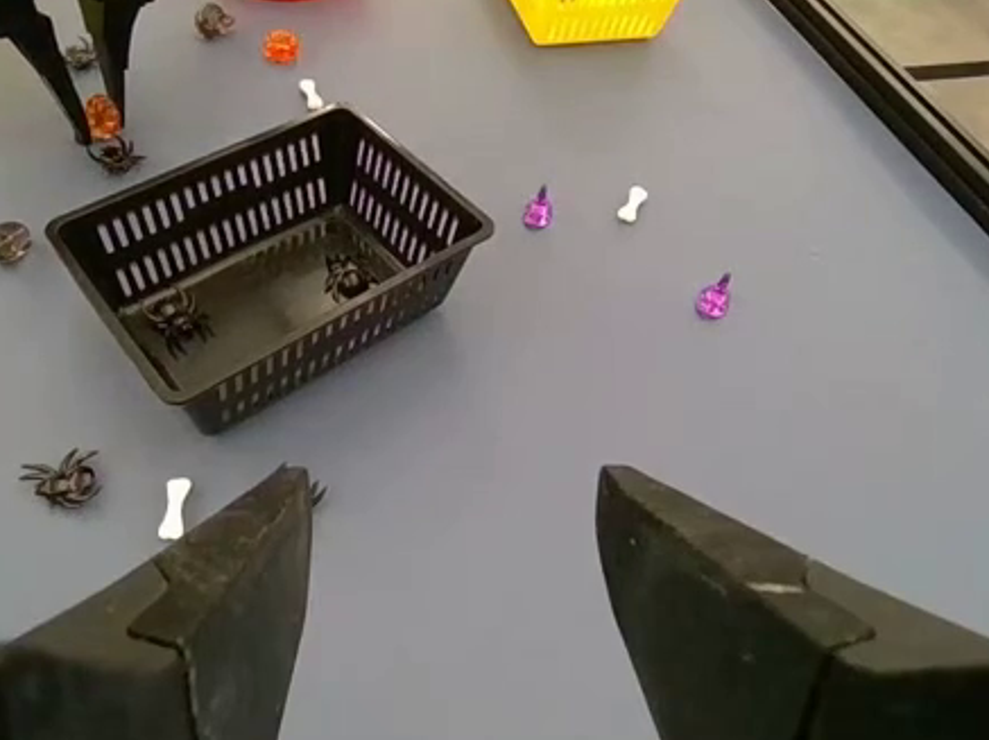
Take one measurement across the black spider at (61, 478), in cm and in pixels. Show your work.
True span ≈ 2.9 cm
Edge pixels: (26, 481), (96, 477)
Span in pixels = √((96 − 26)² + (481 − 477)²) = 70 px
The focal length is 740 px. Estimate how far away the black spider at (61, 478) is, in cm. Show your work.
Distance from the camera = focal length × true span ÷ span in pixels = 740 × 2.9 ÷ 70 = 30.7 cm
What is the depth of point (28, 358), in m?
0.328
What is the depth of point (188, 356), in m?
0.330
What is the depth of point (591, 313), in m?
0.357
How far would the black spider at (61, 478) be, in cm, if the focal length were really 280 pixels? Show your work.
Distance from the camera = focal length × true span ÷ span in pixels = 280 × 2.9 ÷ 70 = 11.6 cm
